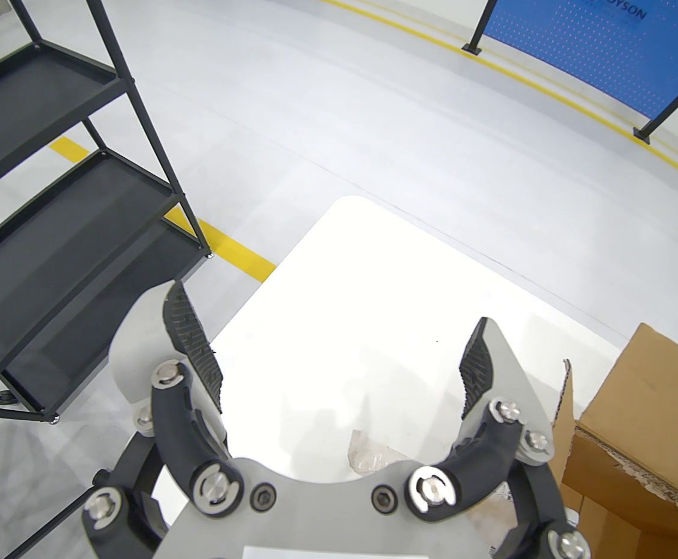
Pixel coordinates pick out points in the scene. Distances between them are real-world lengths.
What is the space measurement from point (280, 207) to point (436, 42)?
6.462 feet

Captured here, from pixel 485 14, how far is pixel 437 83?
2.359 ft

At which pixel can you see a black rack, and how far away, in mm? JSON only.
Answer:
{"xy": [37, 264], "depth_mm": 697}

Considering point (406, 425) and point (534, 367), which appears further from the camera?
point (534, 367)

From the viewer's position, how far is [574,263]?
4.623 feet

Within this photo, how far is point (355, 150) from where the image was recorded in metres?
1.537

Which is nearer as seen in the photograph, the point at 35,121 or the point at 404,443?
the point at 404,443

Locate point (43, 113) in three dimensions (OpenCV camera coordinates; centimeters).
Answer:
(-57.1, -32.6, 49.1)

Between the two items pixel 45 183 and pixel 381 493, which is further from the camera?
pixel 45 183

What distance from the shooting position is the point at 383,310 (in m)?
0.477

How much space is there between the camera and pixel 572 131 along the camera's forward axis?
194.1 centimetres

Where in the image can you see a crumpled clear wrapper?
(373, 454)

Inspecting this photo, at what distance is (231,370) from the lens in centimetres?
39.1

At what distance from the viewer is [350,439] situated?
0.376 meters

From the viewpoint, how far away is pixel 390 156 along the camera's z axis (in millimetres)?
1558

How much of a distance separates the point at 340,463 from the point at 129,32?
284.7 cm

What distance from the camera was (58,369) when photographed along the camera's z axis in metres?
0.824

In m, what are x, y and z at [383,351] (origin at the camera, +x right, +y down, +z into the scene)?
(0.069, 0.112, 0.444)

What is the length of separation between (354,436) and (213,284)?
0.891 m
